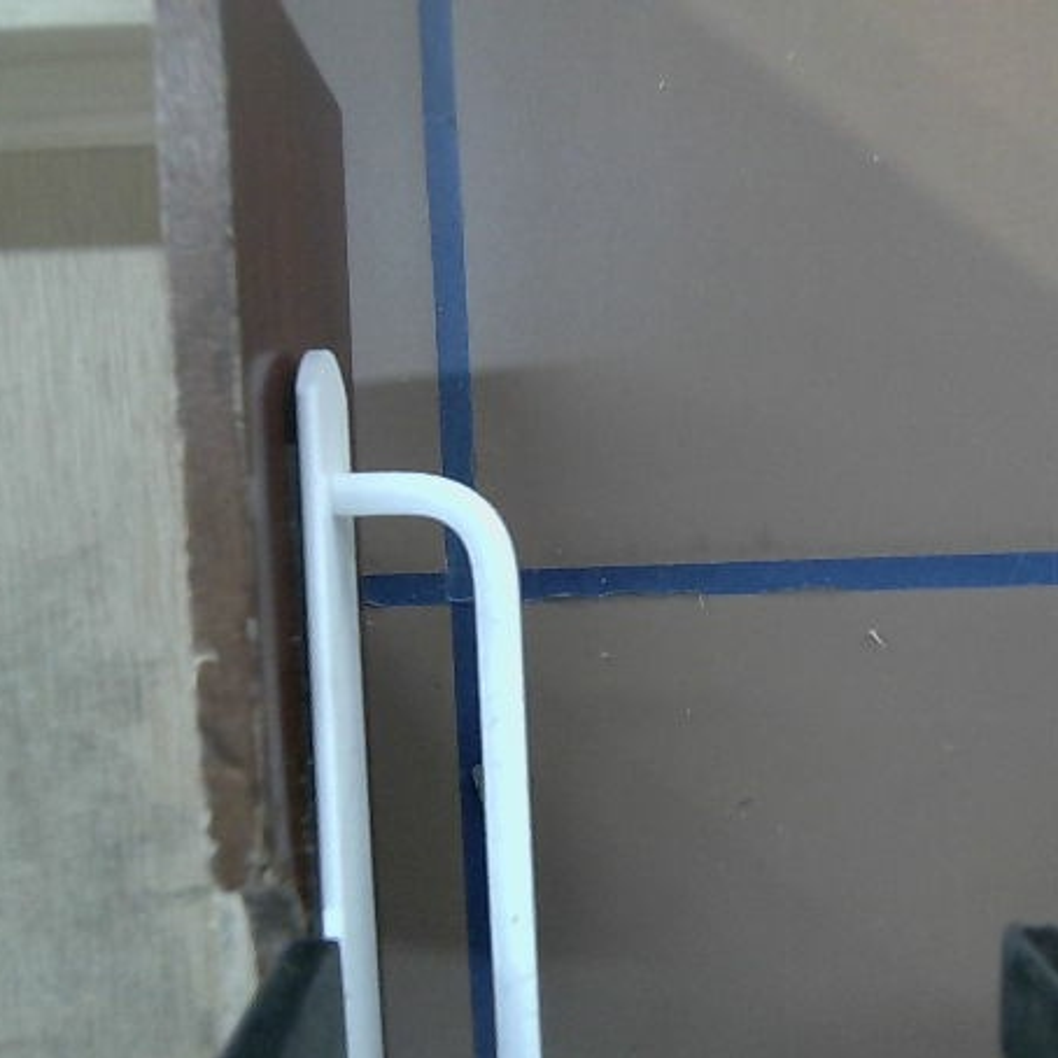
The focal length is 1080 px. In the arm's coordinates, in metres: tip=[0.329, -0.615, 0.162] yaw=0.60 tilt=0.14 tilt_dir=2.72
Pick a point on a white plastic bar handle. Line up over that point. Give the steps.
White plastic bar handle: at (339, 495)
Where the gripper would land: (673, 764)
Gap right in the picture ~ -0.053 m
Gap up in the picture ~ 0.070 m
Picture right, in the arm's axes = (cos(yaw), sin(yaw)) = (cos(0.60), sin(0.60)) = (0.825, 0.565)
Picture up, in the arm's axes = (-sin(yaw), cos(yaw)) = (-0.565, 0.825)
Move = gap right * picture right + gap up * picture up = -0.053 * (0.825, 0.565) + 0.070 * (-0.565, 0.825) = (-0.083, 0.028) m
New position = tip + move = (0.329, -0.615) + (-0.083, 0.028) = (0.246, -0.587) m
Distance to move = sqrt((-0.083)**2 + 0.028**2) = 0.088 m
Lined up already (within 0.02 m)? 0.088 >= 0.02, so no
